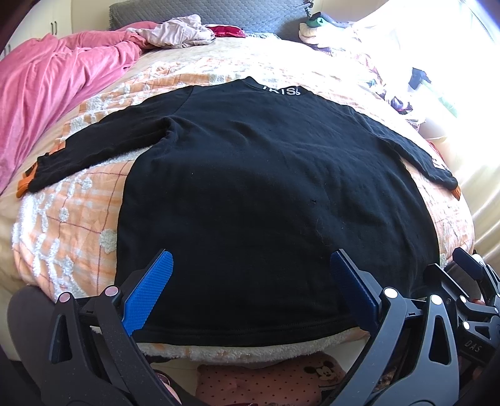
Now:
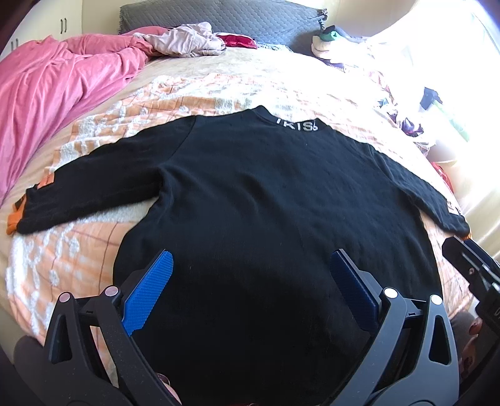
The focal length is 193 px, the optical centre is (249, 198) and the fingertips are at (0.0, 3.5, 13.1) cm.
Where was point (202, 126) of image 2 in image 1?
[198, 93]
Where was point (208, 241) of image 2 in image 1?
[206, 158]
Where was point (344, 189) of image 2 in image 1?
[325, 134]
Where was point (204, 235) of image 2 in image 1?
[203, 155]
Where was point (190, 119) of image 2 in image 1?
[188, 88]
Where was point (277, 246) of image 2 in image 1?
[264, 162]
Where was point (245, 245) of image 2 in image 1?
[237, 161]
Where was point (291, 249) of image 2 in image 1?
[276, 164]
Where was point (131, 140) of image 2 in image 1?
[137, 106]
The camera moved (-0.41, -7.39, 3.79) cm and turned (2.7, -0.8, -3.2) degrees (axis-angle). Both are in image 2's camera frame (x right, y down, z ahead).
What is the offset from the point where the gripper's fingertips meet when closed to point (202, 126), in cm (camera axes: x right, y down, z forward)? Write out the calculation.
In image 1: (198, 93)
Lens distortion: too large to triangulate
Estimated depth: about 28.8 cm
Right of the camera: about -7.6 cm
Down from the camera: about -11.6 cm
Offset = (right, down, depth) - fingertips = (-7.6, -11.6, 28.8) - (0.0, 3.5, 13.1) = (-7.6, -15.1, 15.7) cm
Would closing now pinch that exact spot? no
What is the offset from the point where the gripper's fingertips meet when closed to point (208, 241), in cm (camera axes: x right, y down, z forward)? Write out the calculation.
In image 1: (206, 158)
Lens distortion: small
Corrected for the turn = (206, 158) rotated by (-2.7, 0.8, 3.2) degrees = (211, 165)
Shift in y = 165 - 241 = -76 px
Pixels from centre = 165 - 198 = -33 px
Depth = (focal length * move down - pixels from centre * move ahead) / shift = (193 * (-7.39) - (-33) * 3.79) / (-76) = (-1426.27 - (-125.07)) / (-76) = -1301.2 / (-76) = 17.1 cm
Right of the camera: about -3.8 cm
Down from the camera: about 3.9 cm
Offset = (right, down, depth) - fingertips = (-3.8, 3.9, 17.1) - (0.0, 3.5, 13.1) = (-3.8, 0.4, 4.0) cm
Would closing now pinch that exact spot? no
